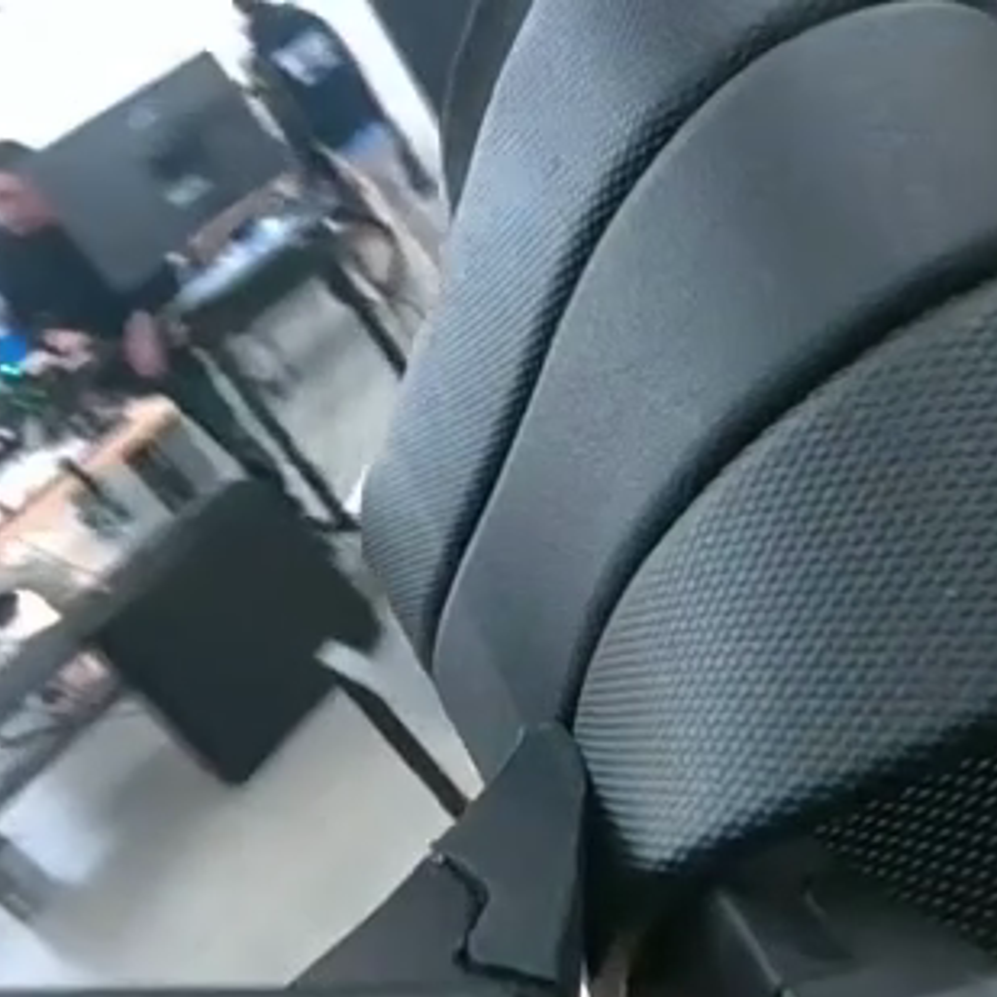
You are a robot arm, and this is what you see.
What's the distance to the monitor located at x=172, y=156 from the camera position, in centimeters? It's 296.9 cm away.
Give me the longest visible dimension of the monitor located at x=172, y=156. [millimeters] I'd put the monitor located at x=172, y=156 at 651 mm.
